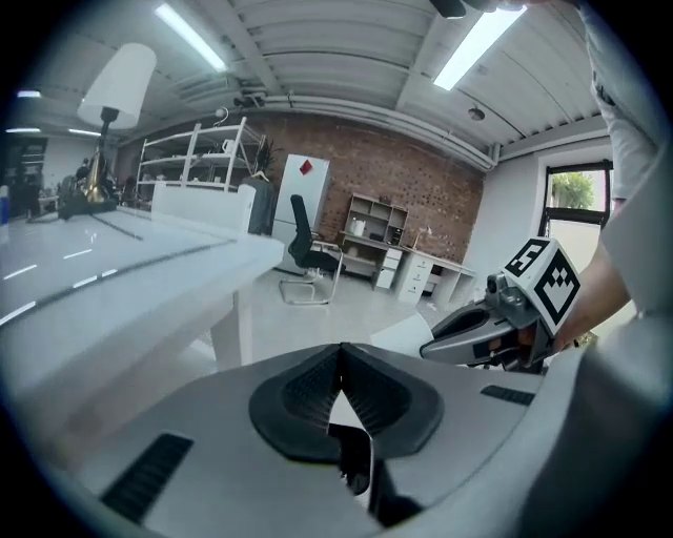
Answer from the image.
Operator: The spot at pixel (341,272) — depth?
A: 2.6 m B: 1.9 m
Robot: A
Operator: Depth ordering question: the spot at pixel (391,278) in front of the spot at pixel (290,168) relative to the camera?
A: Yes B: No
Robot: B
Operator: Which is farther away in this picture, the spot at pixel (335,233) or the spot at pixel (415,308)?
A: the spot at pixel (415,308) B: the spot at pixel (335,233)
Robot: B
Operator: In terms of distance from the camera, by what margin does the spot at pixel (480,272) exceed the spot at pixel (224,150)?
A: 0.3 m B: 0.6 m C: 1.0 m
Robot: A
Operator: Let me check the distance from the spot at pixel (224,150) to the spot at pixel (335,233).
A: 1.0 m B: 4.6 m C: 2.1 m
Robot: C
